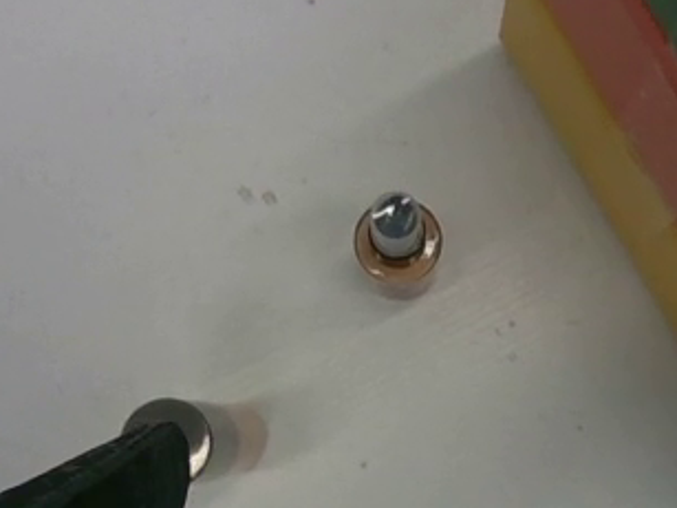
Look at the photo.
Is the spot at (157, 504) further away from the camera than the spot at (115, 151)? nope
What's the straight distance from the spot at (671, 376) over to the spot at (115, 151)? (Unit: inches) 11.1 inches
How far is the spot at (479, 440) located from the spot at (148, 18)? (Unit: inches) 10.0 inches
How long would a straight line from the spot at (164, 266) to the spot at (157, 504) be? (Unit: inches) 11.2 inches
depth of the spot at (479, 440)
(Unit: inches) 15.3 inches
